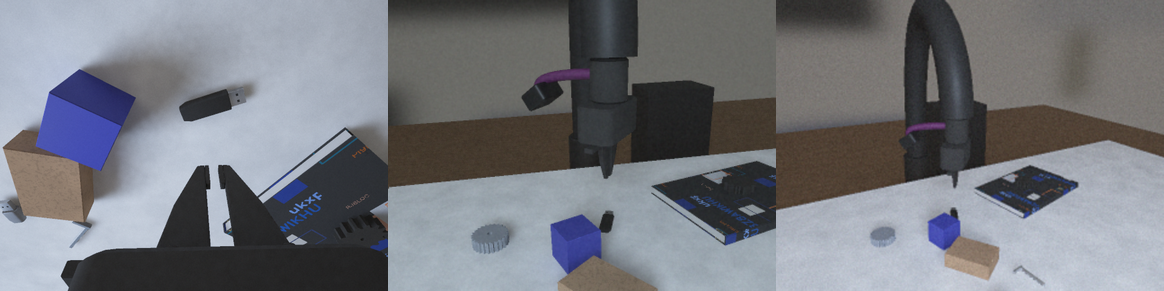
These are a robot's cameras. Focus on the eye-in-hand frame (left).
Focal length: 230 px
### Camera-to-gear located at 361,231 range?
Approx. 9.6 in.

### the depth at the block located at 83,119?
Approx. 5.5 in.

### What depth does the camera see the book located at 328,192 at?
Approx. 8.9 in.

